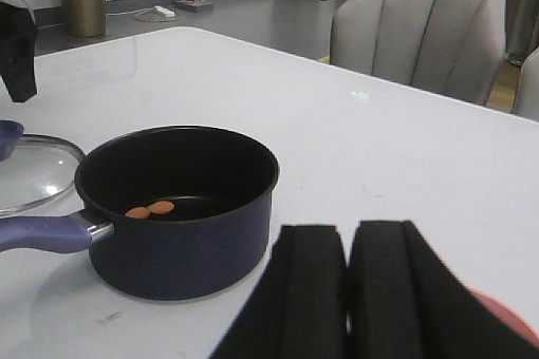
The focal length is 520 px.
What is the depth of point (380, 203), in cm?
60.7
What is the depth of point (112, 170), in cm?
49.2
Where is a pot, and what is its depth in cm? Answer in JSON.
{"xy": [184, 253], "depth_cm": 40.7}
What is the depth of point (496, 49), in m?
1.27
